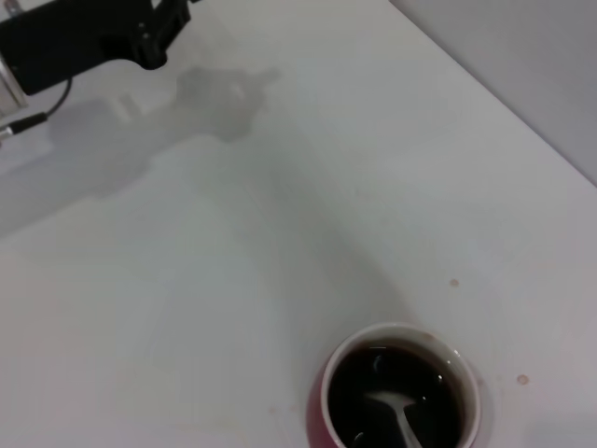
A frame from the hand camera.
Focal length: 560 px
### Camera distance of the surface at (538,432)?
approximately 13.9 inches

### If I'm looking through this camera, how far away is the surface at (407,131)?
approximately 18.6 inches

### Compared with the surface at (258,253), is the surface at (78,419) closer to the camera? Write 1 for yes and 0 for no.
1

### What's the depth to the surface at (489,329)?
approximately 15.2 inches

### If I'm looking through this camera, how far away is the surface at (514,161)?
approximately 18.0 inches

